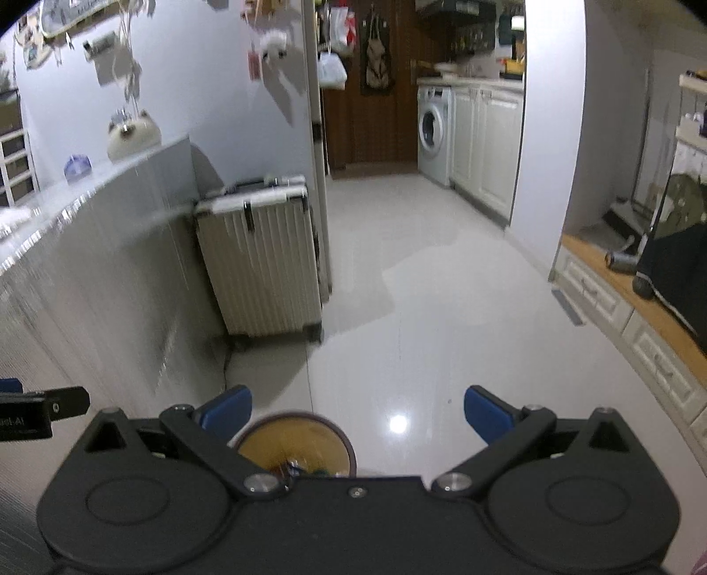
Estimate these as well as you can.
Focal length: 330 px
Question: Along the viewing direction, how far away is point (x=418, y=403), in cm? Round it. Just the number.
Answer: 94

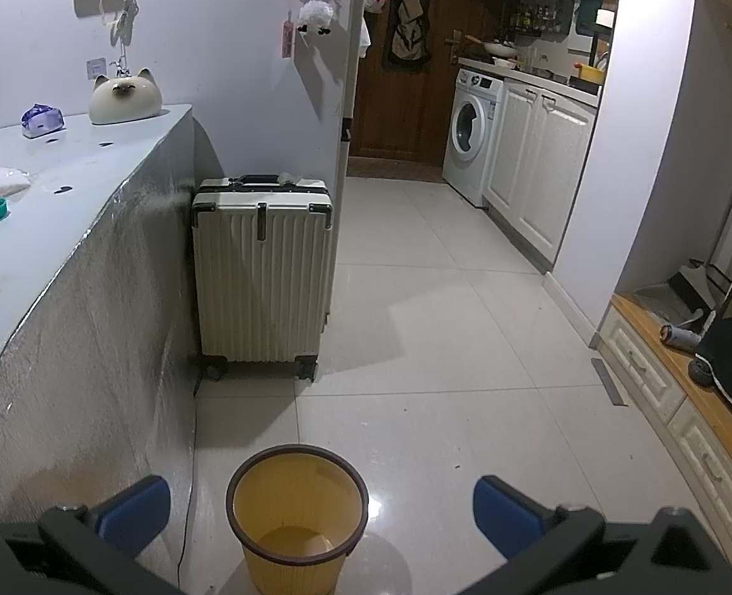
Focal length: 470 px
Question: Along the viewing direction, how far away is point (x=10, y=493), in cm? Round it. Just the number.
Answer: 24

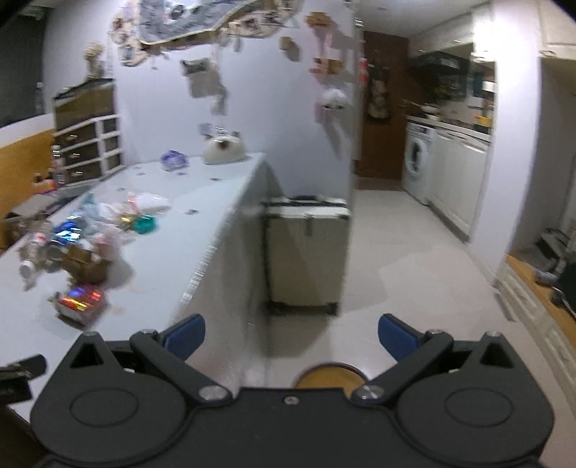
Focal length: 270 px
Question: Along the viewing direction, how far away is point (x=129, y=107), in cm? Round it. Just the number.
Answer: 100

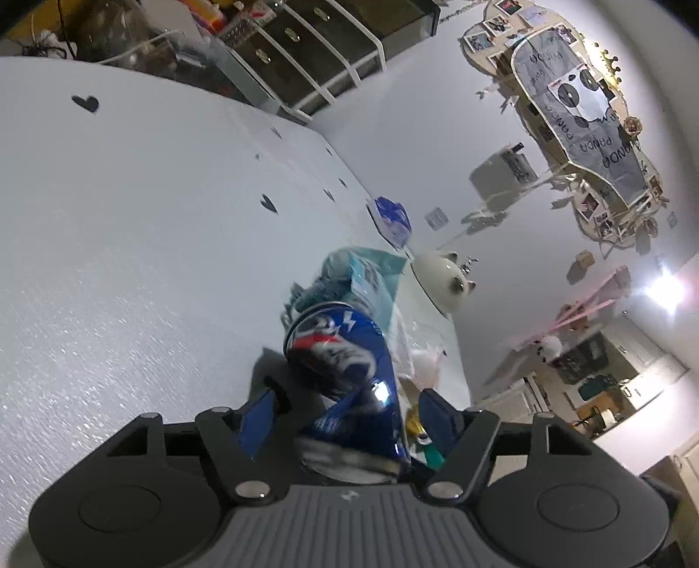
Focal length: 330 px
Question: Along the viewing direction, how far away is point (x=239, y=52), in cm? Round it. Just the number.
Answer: 58

